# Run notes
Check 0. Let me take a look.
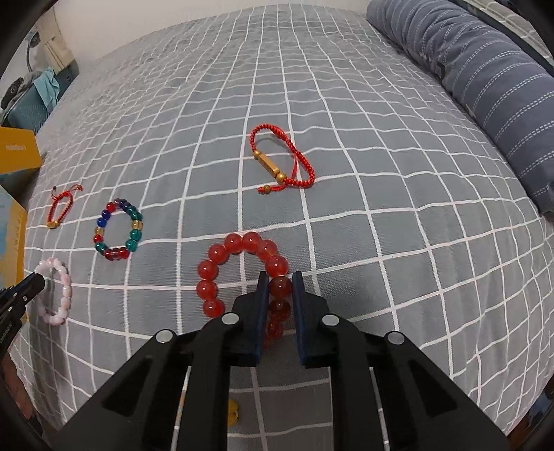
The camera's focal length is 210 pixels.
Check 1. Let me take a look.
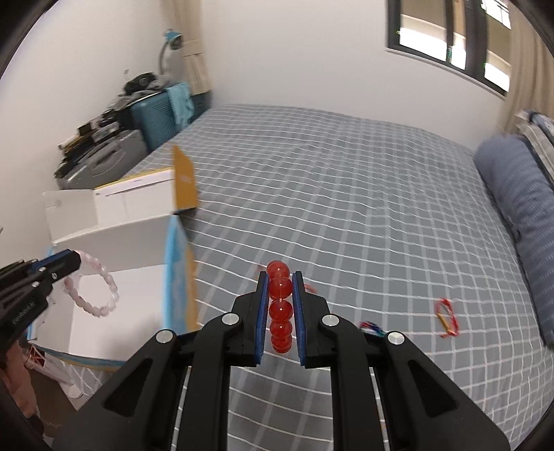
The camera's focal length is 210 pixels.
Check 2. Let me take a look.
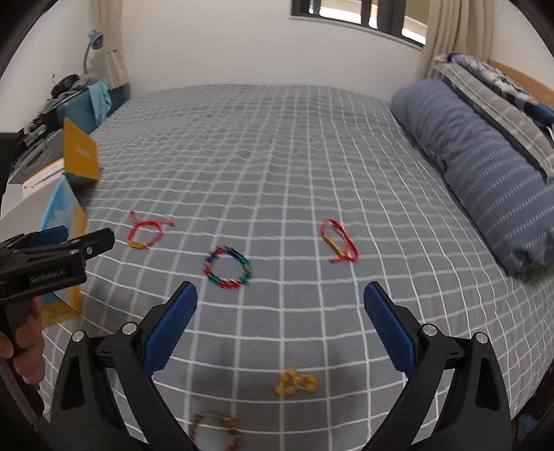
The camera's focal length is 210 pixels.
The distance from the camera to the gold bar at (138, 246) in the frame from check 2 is 28.0 cm.
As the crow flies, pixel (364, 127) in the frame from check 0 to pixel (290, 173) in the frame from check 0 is 11.8 cm.
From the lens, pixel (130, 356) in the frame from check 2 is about 4.8 cm away.
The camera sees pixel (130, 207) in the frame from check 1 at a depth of 48.7 cm.
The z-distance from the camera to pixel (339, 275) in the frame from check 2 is 27.5 cm.
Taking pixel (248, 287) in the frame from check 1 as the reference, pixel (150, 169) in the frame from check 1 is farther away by 35.5 cm.
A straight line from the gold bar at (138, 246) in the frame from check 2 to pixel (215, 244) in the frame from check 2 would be 13.1 cm long.
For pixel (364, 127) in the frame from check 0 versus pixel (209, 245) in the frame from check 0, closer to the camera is pixel (209, 245) in the frame from check 0.
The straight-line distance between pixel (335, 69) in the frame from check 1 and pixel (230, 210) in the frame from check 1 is 85.5 cm.
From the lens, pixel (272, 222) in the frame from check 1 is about 48.2 cm away.
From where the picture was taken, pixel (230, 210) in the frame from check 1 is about 51.6 cm away.
